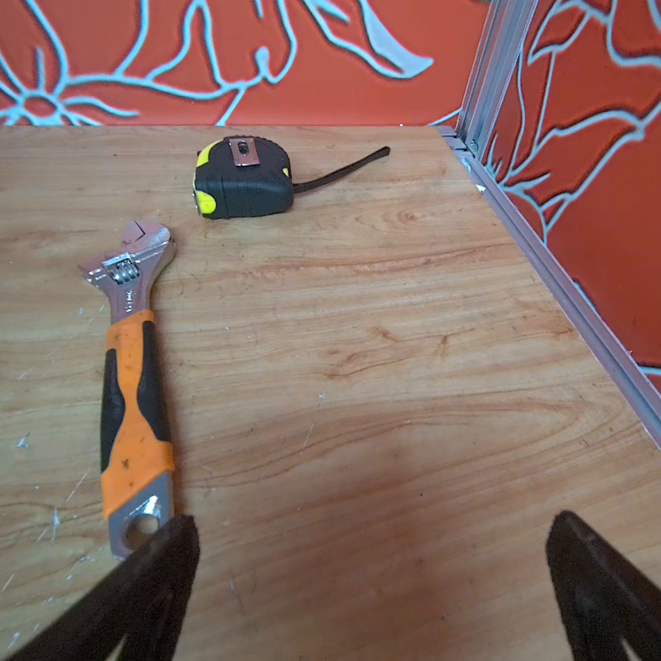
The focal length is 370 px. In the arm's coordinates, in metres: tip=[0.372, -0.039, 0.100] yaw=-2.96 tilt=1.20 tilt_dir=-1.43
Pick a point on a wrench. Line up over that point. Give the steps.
Wrench: pixel (133, 388)
Spot straight below the gripper: (356, 595)
Gap right in the image ≈ -0.119 m
Gap up in the image ≈ 0.078 m
Image right, in the arm's axes = (cos(yaw), sin(yaw)) = (cos(-2.96), sin(-2.96)) = (-0.984, -0.181)
Image up, in the arm's axes = (-sin(yaw), cos(yaw)) = (0.181, -0.984)
Move = gap right * image right + gap up * image up = -0.119 * (-0.984, -0.181) + 0.078 * (0.181, -0.984) = (0.131, -0.055) m
Target = tip + move = (0.372, -0.039) + (0.131, -0.055) = (0.503, -0.094) m
Distance to move = sqrt(0.131^2 + (-0.055)^2) = 0.142 m
Lined up already (within 0.02 m)? 0.142 >= 0.02, so no
